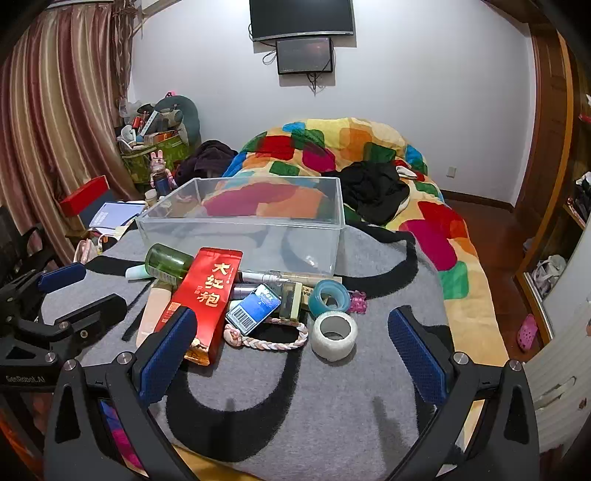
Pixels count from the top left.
[request] Compute the depth of point (174, 65) in camera coordinates. Round it. Tell me briefly.
[reply] Maybe 1.34 metres.
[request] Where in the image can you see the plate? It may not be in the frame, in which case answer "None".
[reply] None
[request] From this vantage point, how far off is point (453, 261)? Round it. Answer in a sentence.
[reply] I'd estimate 0.43 metres.
